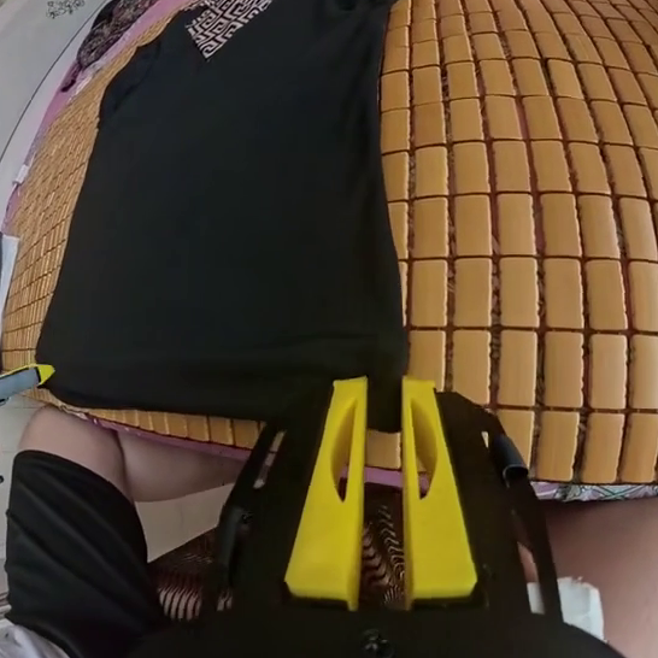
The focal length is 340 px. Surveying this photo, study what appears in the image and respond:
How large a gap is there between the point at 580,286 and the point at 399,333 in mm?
89

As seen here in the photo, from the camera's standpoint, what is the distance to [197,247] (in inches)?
8.22

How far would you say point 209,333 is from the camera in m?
0.195

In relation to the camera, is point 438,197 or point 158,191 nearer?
point 438,197

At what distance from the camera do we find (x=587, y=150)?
0.135 metres

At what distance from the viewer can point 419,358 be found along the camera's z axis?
157 millimetres

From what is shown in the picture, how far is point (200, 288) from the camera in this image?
202 mm

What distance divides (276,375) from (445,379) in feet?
0.282

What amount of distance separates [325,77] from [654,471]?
0.986 ft

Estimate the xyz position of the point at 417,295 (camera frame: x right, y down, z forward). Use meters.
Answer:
(0.043, -0.017, 0.162)

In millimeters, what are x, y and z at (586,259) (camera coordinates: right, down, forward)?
(118, -37, 129)

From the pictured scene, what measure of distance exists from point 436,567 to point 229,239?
0.644 feet

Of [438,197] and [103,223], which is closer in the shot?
[438,197]

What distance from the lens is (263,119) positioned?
0.212 meters

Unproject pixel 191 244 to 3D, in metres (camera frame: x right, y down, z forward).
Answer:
(-0.089, -0.056, 0.211)

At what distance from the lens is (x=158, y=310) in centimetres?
21.2

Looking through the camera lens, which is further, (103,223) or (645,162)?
(103,223)

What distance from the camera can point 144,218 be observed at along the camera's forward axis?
0.233 metres

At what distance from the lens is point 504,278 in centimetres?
14.5

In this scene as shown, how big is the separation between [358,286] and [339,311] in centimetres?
1.6

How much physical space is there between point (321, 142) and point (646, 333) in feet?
0.670
